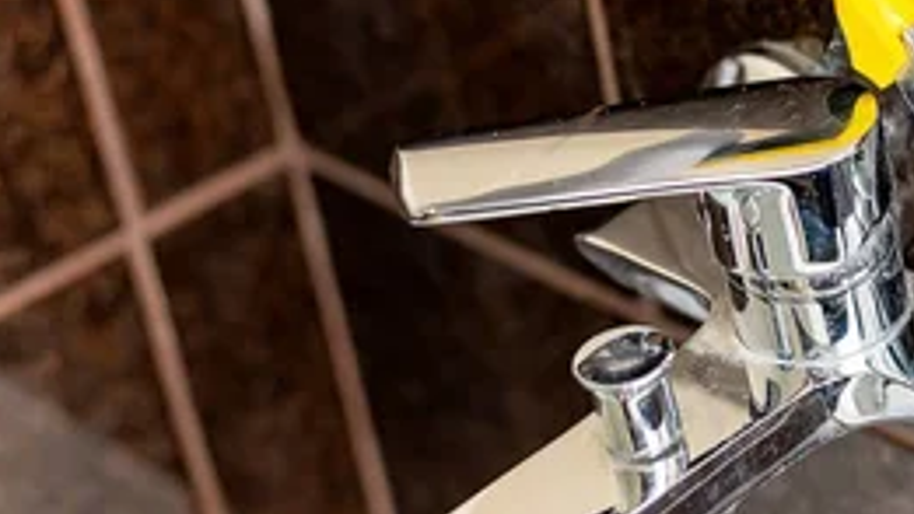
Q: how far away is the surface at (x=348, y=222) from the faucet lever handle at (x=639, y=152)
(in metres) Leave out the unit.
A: 0.272
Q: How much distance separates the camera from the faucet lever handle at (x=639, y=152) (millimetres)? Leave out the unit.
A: 691
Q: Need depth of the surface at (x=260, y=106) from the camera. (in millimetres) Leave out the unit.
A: 935
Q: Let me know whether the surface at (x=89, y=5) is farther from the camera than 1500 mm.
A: No
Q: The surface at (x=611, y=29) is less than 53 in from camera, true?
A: Yes
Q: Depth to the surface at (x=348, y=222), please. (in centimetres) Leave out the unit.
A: 94.6
